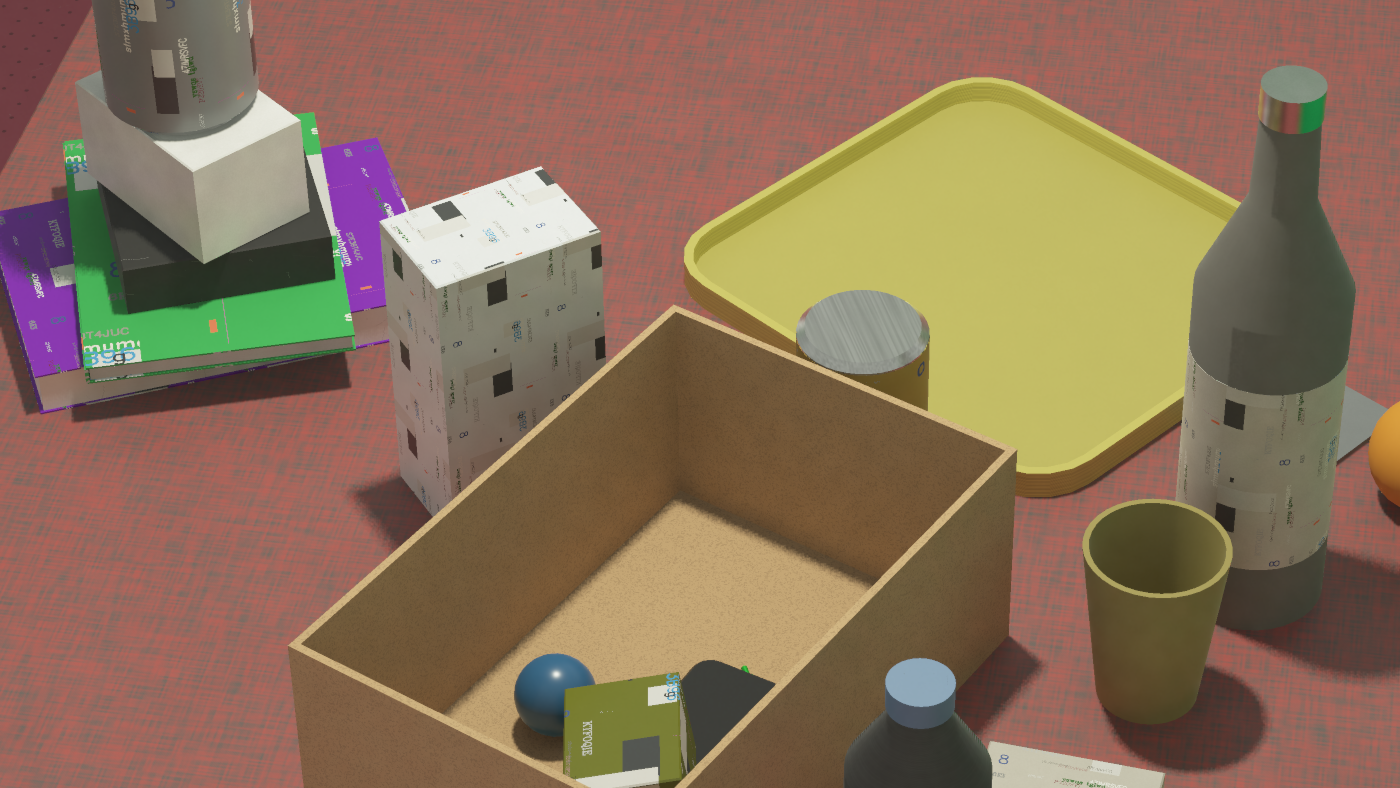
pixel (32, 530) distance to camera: 2.00 m
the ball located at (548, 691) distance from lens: 1.85 m
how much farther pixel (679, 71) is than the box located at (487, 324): 0.40 m
